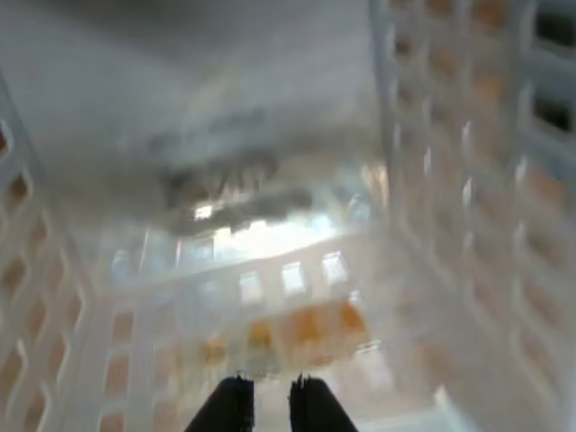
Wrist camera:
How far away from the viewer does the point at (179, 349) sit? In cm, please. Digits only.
14.6

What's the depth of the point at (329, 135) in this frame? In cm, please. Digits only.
16.6

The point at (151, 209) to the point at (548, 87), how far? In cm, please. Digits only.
11.8

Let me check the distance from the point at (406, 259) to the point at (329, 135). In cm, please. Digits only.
4.4

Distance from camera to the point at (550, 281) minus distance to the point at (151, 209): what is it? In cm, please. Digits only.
-7.1

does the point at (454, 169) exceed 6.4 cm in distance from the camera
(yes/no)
yes

